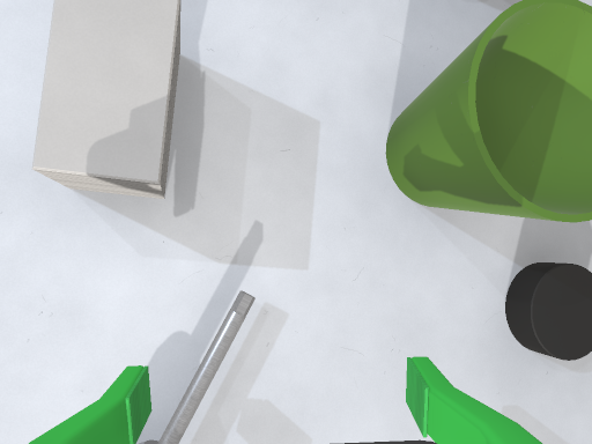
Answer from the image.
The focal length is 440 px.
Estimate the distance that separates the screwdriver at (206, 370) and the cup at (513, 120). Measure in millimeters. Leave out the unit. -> 200
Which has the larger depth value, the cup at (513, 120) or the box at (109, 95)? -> cup
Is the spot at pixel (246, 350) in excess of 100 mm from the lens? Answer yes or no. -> yes
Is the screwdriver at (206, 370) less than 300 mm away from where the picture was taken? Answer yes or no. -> yes
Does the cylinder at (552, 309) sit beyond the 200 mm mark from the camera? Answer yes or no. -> yes
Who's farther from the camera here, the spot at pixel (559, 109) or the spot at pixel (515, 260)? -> spot at pixel (515, 260)
